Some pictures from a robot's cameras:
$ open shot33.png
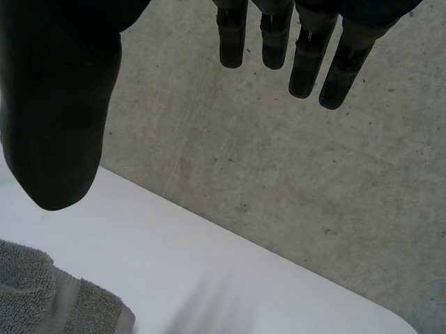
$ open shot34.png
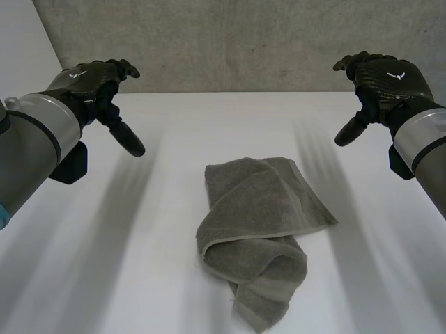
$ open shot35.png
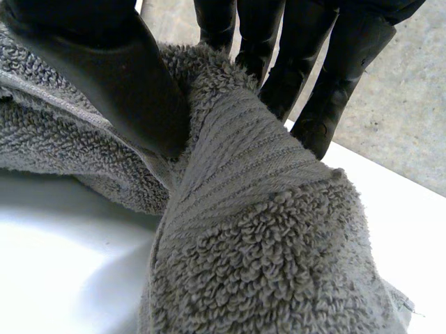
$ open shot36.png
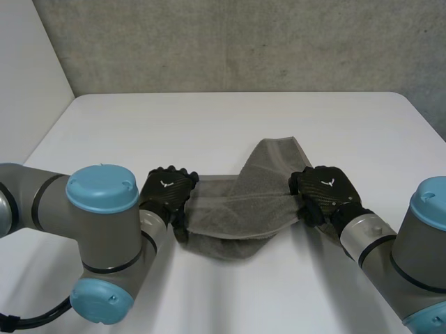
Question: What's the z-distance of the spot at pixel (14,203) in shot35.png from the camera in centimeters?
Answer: 28 centimeters

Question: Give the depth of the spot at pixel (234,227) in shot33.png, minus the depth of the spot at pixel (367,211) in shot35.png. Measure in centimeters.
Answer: 26 centimeters

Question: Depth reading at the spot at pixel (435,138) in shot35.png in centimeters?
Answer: 55 centimeters

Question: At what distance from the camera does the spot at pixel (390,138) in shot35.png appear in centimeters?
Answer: 59 centimeters

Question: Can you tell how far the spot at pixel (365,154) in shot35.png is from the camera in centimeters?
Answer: 62 centimeters

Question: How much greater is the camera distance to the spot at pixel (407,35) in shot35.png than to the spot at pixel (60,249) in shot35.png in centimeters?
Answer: 29 centimeters

